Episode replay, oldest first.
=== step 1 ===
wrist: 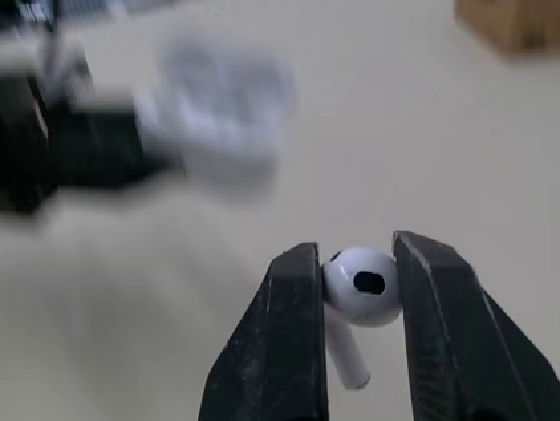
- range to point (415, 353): 0.077 m
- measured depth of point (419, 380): 0.074 m
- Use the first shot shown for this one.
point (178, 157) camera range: 0.183 m
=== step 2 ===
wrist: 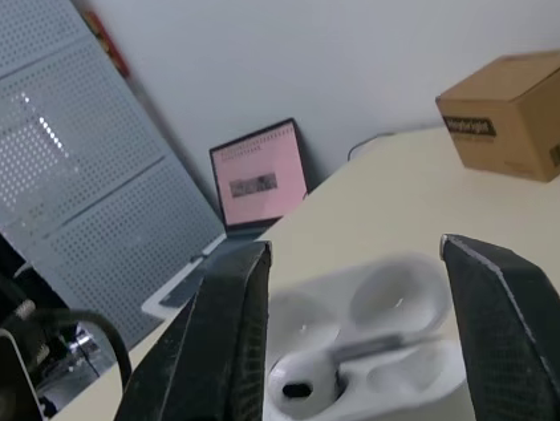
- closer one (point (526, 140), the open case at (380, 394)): the open case at (380, 394)
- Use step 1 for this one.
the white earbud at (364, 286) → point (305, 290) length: 0.021 m
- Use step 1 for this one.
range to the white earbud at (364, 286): 0.094 m
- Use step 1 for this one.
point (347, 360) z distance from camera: 0.114 m
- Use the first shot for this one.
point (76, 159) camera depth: 0.192 m
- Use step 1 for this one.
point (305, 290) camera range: 0.076 m
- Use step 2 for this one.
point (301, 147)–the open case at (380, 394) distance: 0.930 m
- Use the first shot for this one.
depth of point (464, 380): 0.060 m
